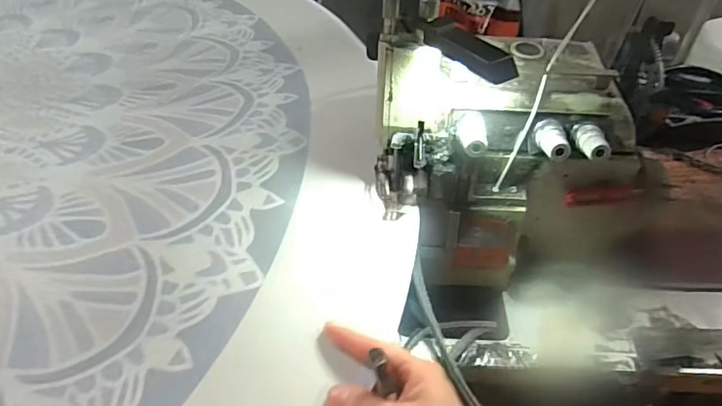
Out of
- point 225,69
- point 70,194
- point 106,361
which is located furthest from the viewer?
point 225,69

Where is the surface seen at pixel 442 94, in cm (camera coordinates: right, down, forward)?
(6.9, -9.0, 41.4)

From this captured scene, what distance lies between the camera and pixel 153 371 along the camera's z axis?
364 millimetres

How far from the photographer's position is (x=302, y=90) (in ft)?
1.853

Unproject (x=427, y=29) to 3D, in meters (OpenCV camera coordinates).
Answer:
(0.054, -0.140, 0.400)

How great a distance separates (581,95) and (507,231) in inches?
5.46

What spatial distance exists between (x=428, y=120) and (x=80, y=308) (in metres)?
0.302

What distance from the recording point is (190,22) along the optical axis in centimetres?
69.6

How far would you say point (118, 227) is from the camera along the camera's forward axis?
16.95 inches

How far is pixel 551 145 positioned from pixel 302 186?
22.0 cm

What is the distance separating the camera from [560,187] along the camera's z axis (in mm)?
465

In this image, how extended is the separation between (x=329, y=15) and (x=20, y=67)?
387 millimetres

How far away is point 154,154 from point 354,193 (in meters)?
0.192

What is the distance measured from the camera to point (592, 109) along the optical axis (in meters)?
0.413

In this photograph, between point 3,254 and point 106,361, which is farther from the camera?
point 3,254

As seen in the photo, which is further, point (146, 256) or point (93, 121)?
point (93, 121)

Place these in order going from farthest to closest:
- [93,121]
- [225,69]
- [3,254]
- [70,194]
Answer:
[225,69], [93,121], [70,194], [3,254]

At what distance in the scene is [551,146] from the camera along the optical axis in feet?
1.273

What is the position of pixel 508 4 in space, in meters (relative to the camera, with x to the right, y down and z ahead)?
(0.472, -0.633, 1.567)

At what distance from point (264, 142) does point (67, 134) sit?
198 millimetres

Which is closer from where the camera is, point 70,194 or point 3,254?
point 3,254

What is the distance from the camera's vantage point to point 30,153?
496 millimetres

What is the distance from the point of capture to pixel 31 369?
35.9cm
